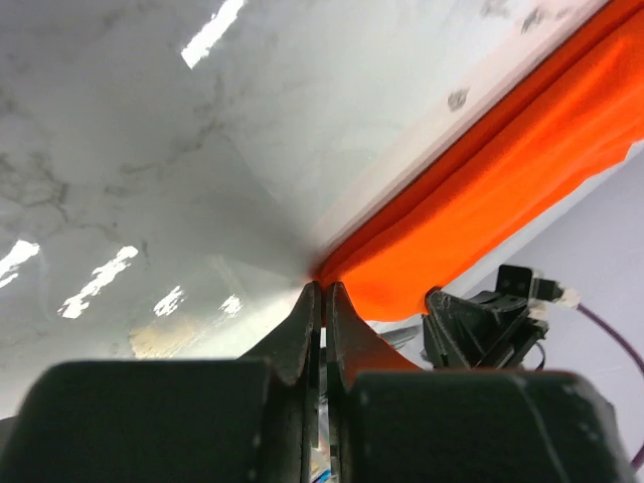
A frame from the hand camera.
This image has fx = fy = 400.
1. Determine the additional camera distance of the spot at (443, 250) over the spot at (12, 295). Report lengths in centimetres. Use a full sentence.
The front-to-back separation from the spot at (12, 295) back to the spot at (443, 250) is 13.1 cm.
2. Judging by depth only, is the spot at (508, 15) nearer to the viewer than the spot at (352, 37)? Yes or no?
no
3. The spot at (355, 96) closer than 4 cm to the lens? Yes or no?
no
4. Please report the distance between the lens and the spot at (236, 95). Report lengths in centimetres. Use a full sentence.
The picture puts the spot at (236, 95) at a depth of 6.4 cm.
